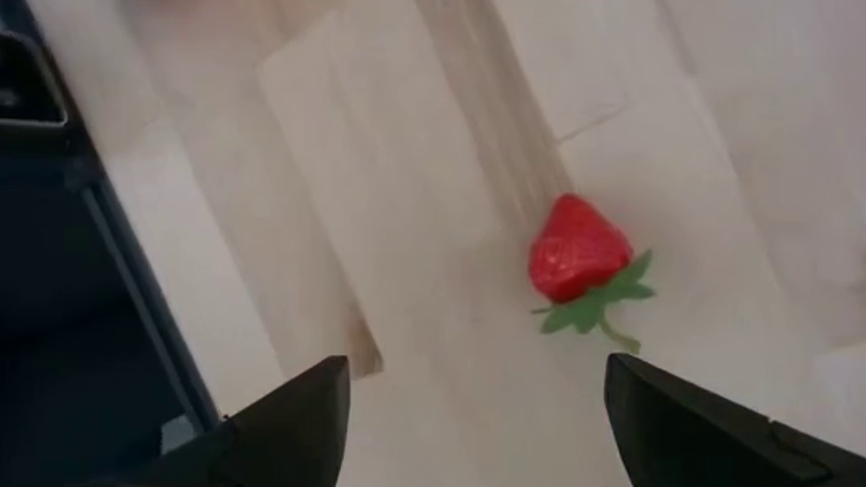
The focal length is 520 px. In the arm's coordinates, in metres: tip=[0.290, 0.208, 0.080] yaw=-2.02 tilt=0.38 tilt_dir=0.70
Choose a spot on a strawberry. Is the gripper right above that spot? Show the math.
Strawberry: at (587, 270)
Going straight down, the gripper lands at: (536, 293)
Offset right in the picture ≈ 0.018 m
Offset up in the picture ≈ 0.013 m
Picture right, in the arm's axes = (cos(yaw), sin(yaw)) = (cos(-2.02), sin(-2.02)) = (-0.434, -0.901)
Picture up, in the arm's axes = (-sin(yaw), cos(yaw)) = (0.901, -0.434)
Move = offset right × picture right + offset up × picture up = 0.018 × (-0.434, -0.901) + 0.013 × (0.901, -0.434) = (0.004, -0.022) m
Goal = tip + move = (0.290, 0.208) + (0.004, -0.022) = (0.294, 0.186) m
Distance to move = √(0.004² + (-0.022)²) = 0.022 m
Lined up (within 0.02 m)? 0.022 ≥ 0.02, so no
